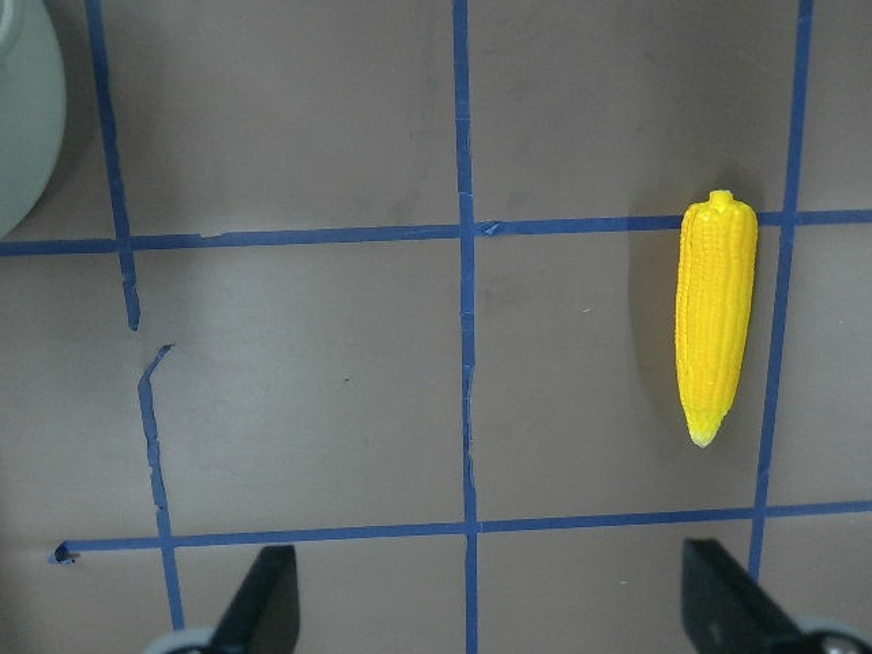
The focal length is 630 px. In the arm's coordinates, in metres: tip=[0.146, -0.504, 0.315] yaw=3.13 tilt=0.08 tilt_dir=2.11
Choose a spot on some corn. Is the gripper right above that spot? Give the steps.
Corn: pixel (718, 228)
Where the gripper would land: (441, 335)
Offset right in the image ≈ 0.184 m
Offset up in the image ≈ 0.076 m
Image right, in the arm's axes = (cos(yaw), sin(yaw)) = (cos(3.13), sin(3.13)) = (-1.000, 0.012)
Image up, in the arm's axes = (-sin(yaw), cos(yaw)) = (-0.012, -1.000)
Move = offset right × image right + offset up × image up = 0.184 × (-1.000, 0.012) + 0.076 × (-0.012, -1.000) = (-0.185, -0.074) m
Target = tip + move = (0.146, -0.504) + (-0.185, -0.074) = (-0.039, -0.578) m
Length of the move = √((-0.185)² + (-0.074)²) = 0.199 m
Lined up (within 0.02 m)? 0.199 ≥ 0.02, so no
